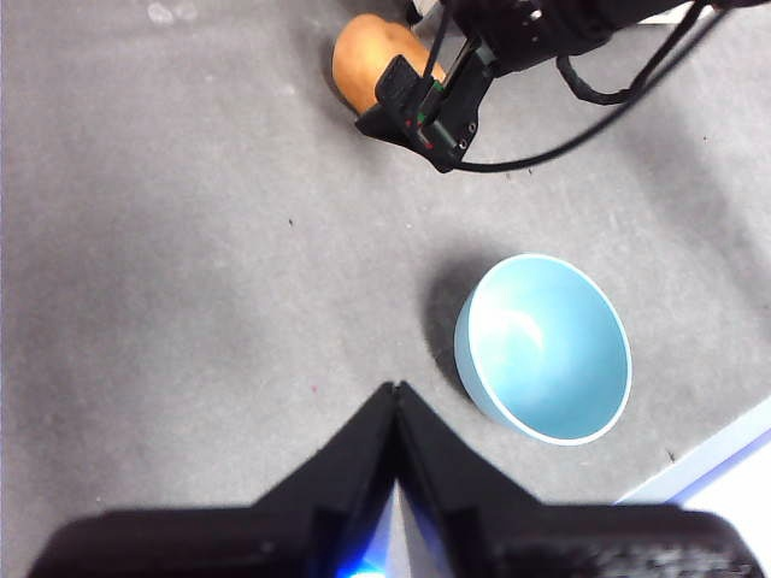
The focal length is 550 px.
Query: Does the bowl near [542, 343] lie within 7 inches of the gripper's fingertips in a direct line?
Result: No.
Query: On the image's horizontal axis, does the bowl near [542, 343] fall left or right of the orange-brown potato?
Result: right
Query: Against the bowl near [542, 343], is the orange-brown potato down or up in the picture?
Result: up
